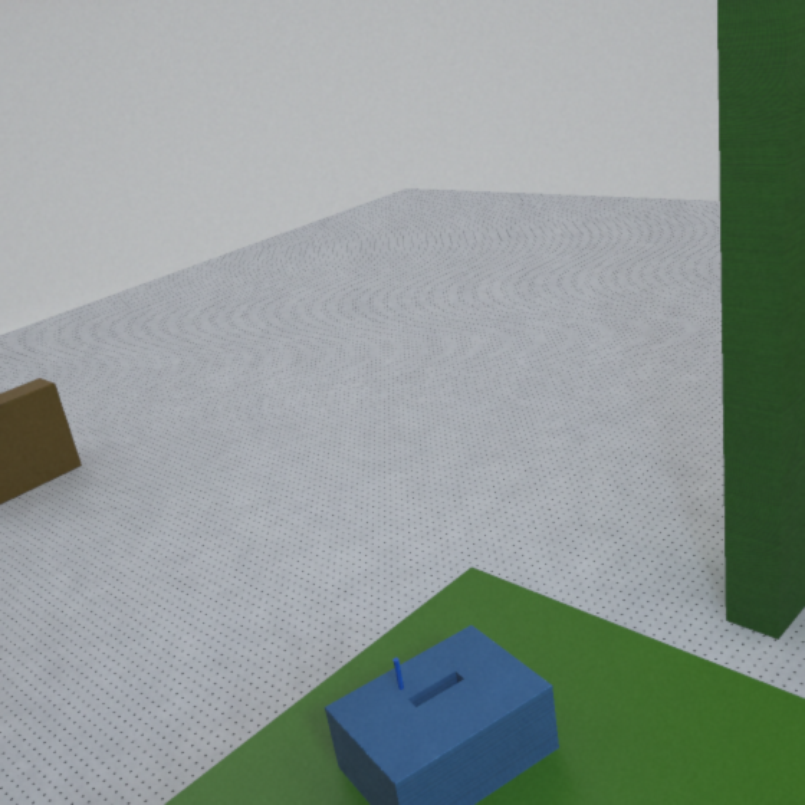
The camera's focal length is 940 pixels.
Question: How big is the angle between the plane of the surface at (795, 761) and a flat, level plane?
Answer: About 0°

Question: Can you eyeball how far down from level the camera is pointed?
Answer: About 24°

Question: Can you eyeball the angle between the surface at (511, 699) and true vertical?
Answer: About 89°

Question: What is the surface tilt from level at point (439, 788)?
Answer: About 90°

